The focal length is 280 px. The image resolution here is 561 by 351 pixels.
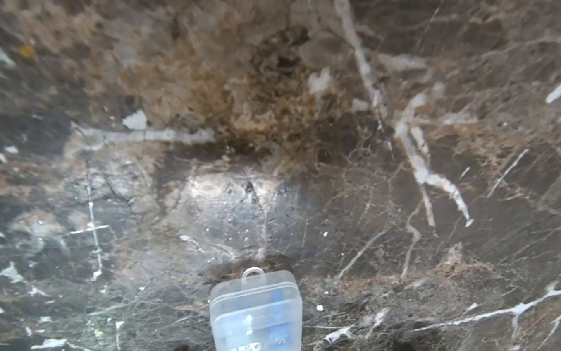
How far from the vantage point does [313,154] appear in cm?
11.0

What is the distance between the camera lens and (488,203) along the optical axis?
144 mm

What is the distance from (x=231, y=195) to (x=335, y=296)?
0.280 ft

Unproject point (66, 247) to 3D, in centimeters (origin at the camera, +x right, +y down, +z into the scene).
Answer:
(-7.9, 2.5, 10.4)

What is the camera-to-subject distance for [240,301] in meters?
0.117

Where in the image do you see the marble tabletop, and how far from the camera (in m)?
(240, 188), 0.109 m

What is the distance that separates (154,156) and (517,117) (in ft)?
0.505

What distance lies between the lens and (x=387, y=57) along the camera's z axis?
0.331ft

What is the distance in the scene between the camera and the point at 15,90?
82 mm

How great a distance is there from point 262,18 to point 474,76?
86 millimetres

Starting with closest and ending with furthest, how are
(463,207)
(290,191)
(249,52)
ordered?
(249,52), (290,191), (463,207)

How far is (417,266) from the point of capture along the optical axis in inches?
6.09

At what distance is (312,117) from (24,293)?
0.128 m

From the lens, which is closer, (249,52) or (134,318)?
(249,52)

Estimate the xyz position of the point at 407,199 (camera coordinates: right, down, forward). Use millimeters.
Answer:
(61, 11, 131)

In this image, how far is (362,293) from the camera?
6.05 inches

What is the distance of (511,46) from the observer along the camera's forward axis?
109mm

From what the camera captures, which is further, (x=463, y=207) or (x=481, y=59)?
(x=463, y=207)
